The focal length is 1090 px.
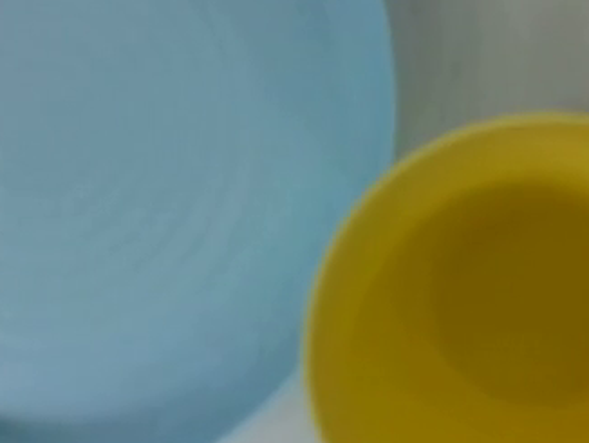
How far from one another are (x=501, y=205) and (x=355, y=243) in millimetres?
67

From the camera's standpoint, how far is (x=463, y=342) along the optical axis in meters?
0.273

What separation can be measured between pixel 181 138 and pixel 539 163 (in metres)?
0.095

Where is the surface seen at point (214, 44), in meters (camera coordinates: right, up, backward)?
(-0.021, 0.046, -0.287)

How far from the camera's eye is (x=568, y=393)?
268mm

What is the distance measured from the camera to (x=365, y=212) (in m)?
0.210

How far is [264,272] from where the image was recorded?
288 mm

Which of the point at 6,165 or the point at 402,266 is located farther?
the point at 6,165

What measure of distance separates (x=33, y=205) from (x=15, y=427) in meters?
0.062

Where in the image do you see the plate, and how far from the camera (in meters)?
[49,138], 0.298 meters

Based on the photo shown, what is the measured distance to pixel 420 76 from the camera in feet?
0.919

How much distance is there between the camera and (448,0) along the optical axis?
279 millimetres

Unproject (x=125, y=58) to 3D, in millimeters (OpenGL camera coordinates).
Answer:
(-45, 44, -293)

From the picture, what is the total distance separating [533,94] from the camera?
27.5cm

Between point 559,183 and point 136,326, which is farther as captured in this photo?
point 136,326

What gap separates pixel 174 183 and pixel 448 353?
0.279 feet

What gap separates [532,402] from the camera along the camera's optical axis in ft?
0.881
